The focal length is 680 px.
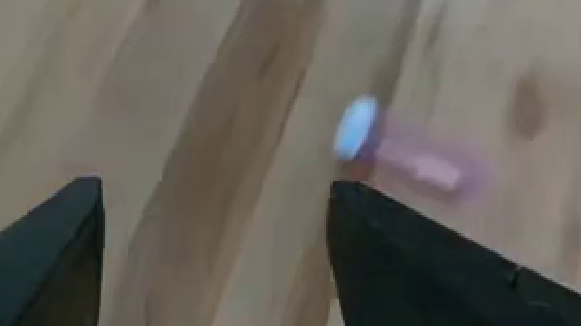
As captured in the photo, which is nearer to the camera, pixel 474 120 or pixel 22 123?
pixel 22 123

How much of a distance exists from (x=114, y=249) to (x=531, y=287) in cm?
22.5

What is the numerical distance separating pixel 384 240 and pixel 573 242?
0.909 ft

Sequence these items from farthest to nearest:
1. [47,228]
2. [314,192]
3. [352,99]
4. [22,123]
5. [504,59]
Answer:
[504,59] > [352,99] > [314,192] > [22,123] > [47,228]

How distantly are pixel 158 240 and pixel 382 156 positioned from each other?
0.113 meters

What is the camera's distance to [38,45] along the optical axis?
30.4 cm

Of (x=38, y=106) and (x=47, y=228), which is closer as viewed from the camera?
(x=47, y=228)

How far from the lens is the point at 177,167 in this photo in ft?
0.988

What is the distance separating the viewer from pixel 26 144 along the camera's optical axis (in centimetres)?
28.5

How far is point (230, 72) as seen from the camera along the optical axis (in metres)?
0.326

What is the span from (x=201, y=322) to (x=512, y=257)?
0.144 metres

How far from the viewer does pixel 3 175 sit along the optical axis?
277 millimetres

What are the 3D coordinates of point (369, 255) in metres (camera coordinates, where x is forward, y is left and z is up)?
(0.094, -0.010, -0.012)

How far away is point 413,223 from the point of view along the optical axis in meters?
0.094

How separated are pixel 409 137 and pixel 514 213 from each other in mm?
57

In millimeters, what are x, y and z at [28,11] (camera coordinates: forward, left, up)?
(309, 126, 73)

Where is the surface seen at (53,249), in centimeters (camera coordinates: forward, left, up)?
(7.6, 2.7, -1.0)

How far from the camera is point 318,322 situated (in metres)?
0.293

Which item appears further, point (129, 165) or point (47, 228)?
point (129, 165)

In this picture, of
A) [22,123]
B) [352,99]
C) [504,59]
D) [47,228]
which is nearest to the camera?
[47,228]

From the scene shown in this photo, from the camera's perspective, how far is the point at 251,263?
29.4cm

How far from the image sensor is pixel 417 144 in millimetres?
339

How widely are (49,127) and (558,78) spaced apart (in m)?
0.259
